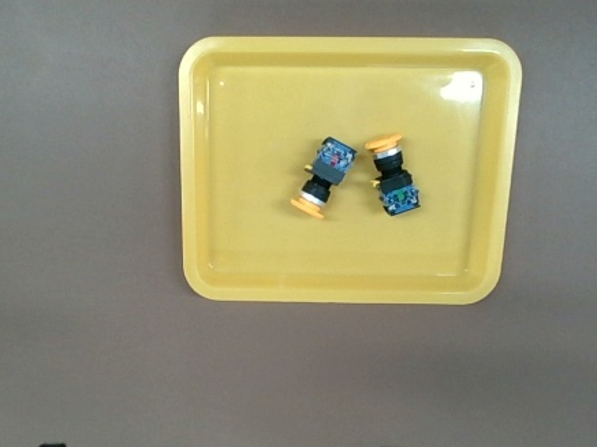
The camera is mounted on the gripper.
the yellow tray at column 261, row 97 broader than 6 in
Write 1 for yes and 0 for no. 1
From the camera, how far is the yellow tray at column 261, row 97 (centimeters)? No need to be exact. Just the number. 55
